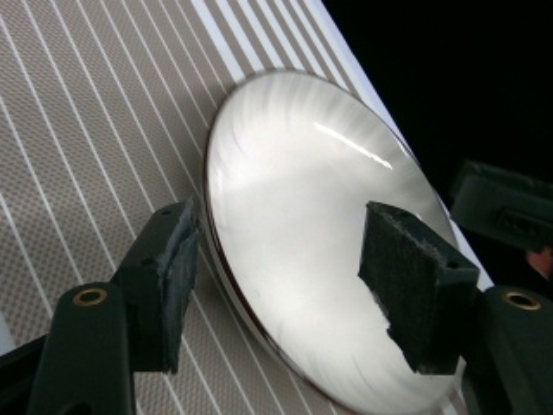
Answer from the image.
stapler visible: no
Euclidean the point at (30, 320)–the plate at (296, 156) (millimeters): 159
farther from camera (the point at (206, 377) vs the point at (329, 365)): point at (329, 365)
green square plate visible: no
